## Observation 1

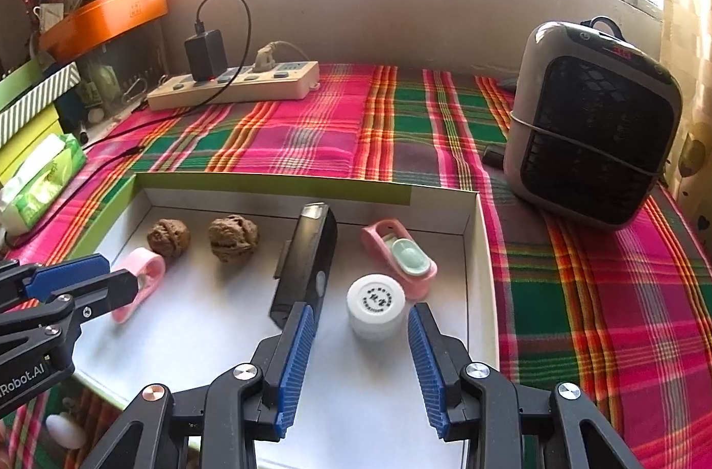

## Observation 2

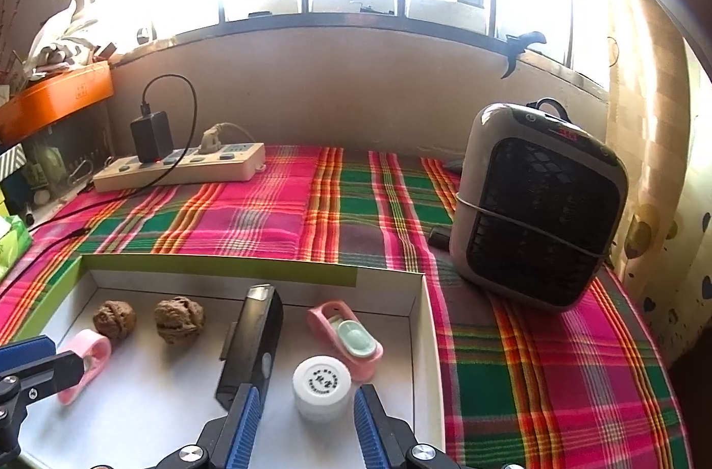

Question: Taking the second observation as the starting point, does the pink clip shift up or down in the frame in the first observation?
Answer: Up

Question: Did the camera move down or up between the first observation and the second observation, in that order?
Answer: Up

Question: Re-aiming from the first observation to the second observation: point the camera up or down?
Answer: Up

